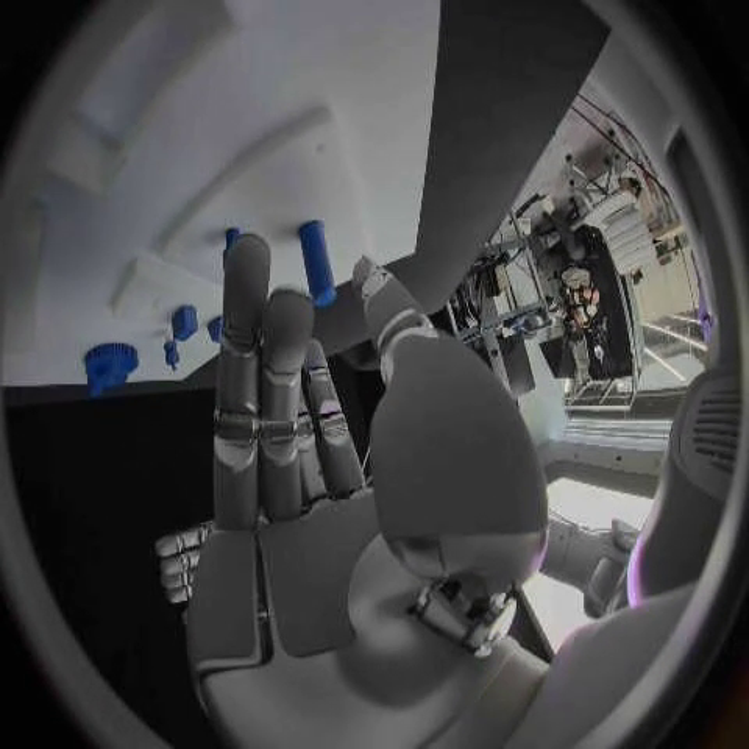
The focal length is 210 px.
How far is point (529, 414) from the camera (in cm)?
297.4
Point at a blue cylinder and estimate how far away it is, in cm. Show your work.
Location: (320, 281)
Opposite edges: (309, 221), (325, 306)
Apparent size = √((325 − 309)² + (306 − 221)²) = 86 px
Physical size ≈ 4.6 cm
Depth = focal length × physical size / apparent size = 210 × 4.6 / 86 = 11.2 cm
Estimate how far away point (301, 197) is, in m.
0.10
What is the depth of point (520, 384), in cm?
113.8
